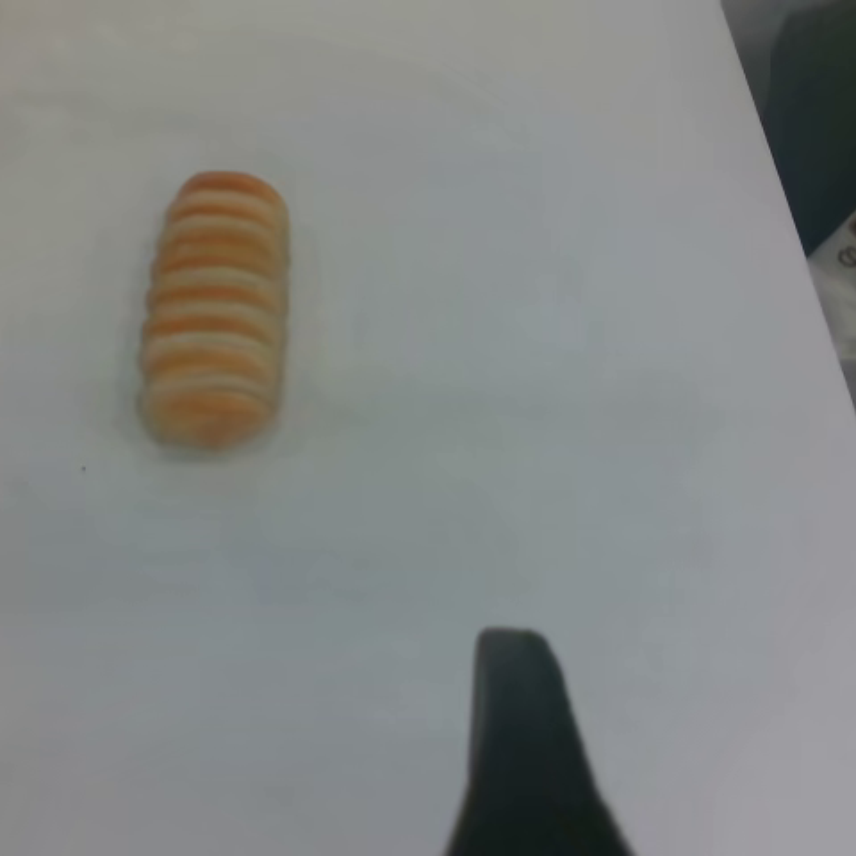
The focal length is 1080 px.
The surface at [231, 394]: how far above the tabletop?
about 3.9cm
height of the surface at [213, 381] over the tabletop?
about 4.0cm
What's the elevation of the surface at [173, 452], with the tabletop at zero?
about 0.0cm
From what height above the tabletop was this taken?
about 41.5cm
